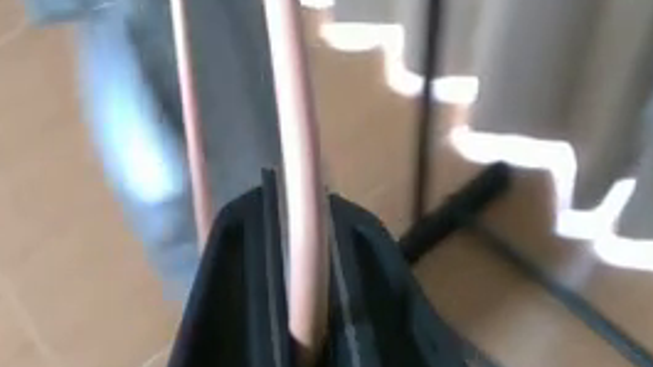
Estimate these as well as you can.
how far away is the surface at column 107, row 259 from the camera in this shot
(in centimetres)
127.3 centimetres
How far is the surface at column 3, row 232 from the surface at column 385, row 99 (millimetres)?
688 millimetres
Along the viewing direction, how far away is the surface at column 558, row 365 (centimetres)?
110.8 centimetres
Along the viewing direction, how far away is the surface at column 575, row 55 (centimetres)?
110.4 centimetres
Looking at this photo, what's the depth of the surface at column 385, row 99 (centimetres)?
136.7 centimetres
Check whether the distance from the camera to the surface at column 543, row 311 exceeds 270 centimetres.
no
